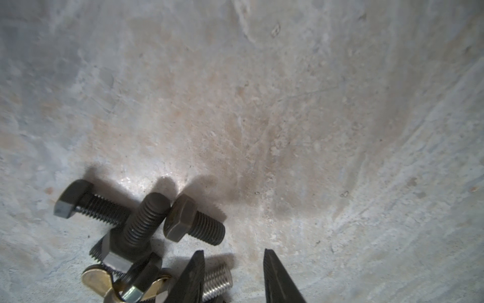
Input: Give the straight-line distance between the black screw at (193, 222) and the tool tip. (in m) Number only.
Output: 0.029
Input: The brass wing nut at (105, 283): lateral and vertical shift needed to align the TCP? (in m) Number only. Count right and up as positive.
Output: -0.084, -0.029
Input: How far in front of the tool tip does the brass wing nut at (105, 283) sit along the gripper's axis, ignoring sideways offset? (in m) Number only.
Output: 0.006
